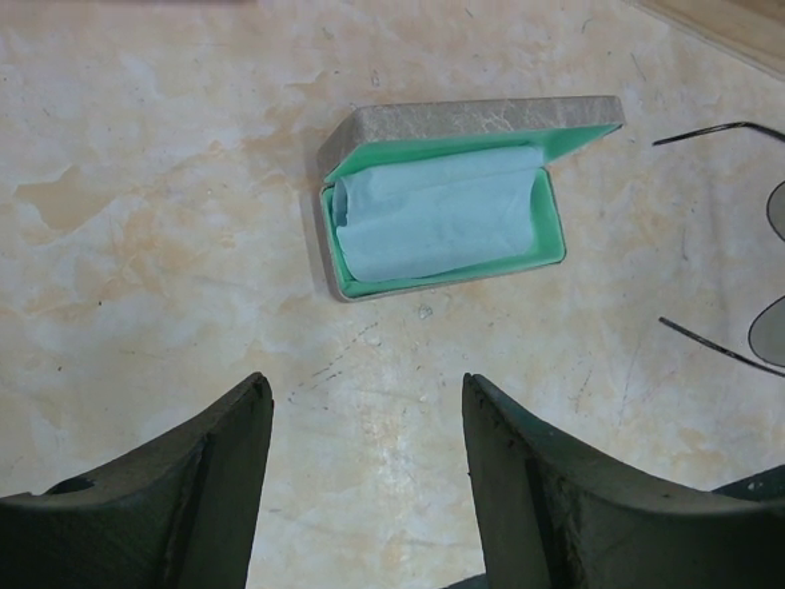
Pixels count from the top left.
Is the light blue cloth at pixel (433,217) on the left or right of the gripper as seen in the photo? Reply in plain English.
Looks like right.
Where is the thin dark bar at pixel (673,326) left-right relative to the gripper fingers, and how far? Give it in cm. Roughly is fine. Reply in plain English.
I'd say 23 centimeters right.
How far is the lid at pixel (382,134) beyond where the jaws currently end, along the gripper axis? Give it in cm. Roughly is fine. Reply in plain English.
12 centimeters more.
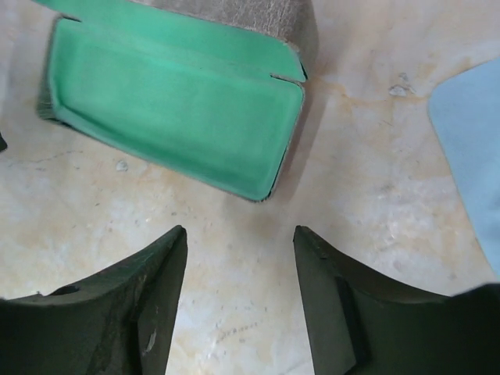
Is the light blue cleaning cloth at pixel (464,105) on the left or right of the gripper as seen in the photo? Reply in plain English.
Looks like right.
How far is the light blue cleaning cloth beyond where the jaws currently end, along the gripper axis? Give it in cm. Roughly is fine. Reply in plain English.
5 centimeters more.
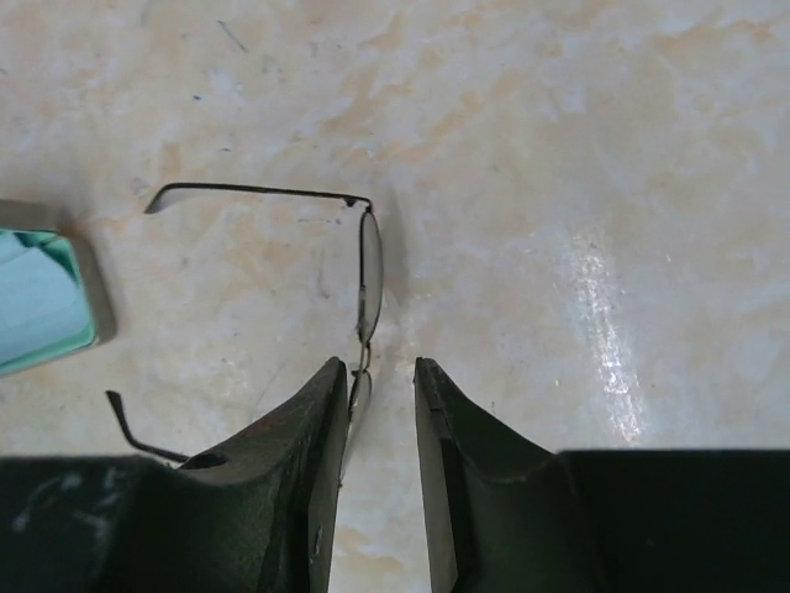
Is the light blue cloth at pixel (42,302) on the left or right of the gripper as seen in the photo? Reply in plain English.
Looks like left.
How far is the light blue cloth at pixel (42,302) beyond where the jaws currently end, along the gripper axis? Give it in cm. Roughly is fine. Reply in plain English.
11 centimeters more.
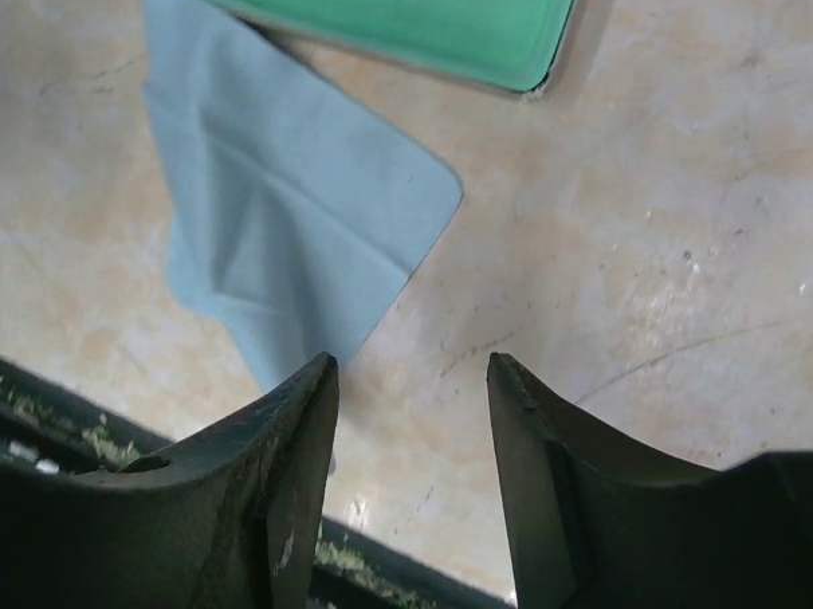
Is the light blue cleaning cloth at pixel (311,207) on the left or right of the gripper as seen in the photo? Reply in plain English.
Looks like left.
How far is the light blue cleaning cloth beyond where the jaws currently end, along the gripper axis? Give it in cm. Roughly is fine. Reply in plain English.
7 centimeters more.
